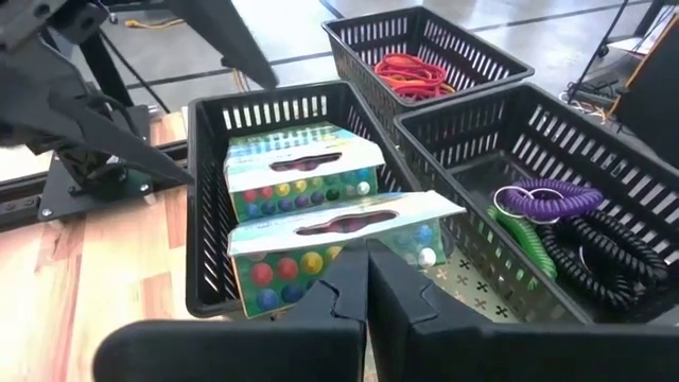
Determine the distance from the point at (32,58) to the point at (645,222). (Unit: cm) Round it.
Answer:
About 30cm.
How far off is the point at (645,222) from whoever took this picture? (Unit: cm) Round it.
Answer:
19cm, roughly.
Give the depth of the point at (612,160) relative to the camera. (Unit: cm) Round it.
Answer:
That's 20cm.
